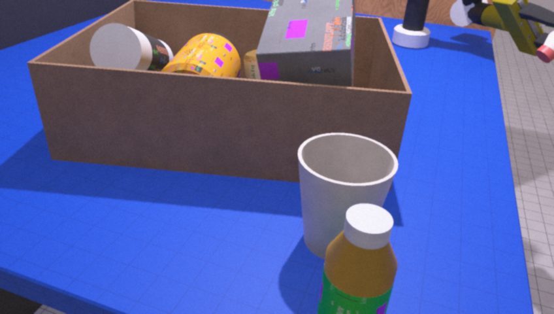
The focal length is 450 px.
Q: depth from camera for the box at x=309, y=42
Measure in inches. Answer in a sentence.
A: The box at x=309, y=42 has a depth from the camera of 18.3in.
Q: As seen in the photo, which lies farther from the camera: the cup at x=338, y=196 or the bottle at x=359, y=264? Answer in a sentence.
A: Of the cup at x=338, y=196 and the bottle at x=359, y=264, the one sitting further away is the cup.
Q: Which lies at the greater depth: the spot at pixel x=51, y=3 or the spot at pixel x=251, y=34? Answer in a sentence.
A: In terms of distance to the camera, between the spot at pixel x=51, y=3 and the spot at pixel x=251, y=34 the larger belongs to the spot at pixel x=51, y=3.
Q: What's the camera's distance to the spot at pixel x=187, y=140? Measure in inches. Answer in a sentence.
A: The distance from the camera to the spot at pixel x=187, y=140 is 19.8in.
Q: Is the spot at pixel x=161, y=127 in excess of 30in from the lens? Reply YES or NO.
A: NO
